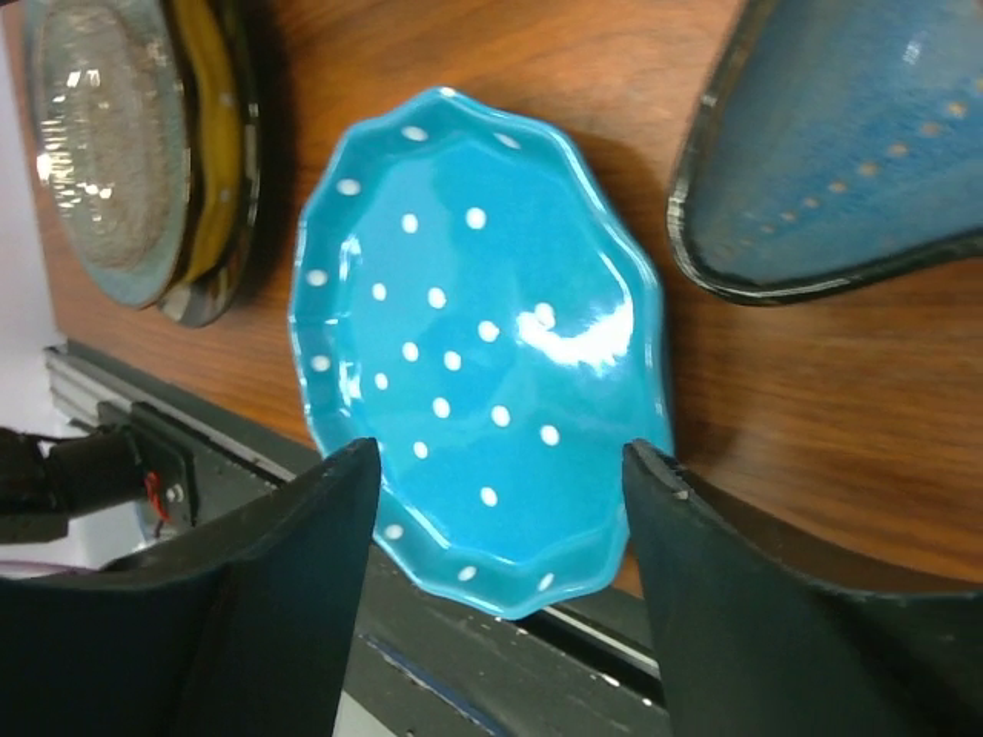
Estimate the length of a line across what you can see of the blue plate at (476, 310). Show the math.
Physical span ≈ 19.0 cm
Edges: (348, 132), (616, 572)
Span in pixels = sqrt((616 - 348)^2 + (572 - 132)^2) = 515 px
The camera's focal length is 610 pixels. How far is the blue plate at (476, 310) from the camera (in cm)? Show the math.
Depth = focal length * physical span / span in pixels = 610 * 19.0 / 515 = 22.5 cm
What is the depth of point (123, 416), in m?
0.541
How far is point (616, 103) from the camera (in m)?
0.188
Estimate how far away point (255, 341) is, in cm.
37.0
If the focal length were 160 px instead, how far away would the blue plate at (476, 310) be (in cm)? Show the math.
Depth = focal length * physical span / span in pixels = 160 * 19.0 / 515 = 5.9 cm
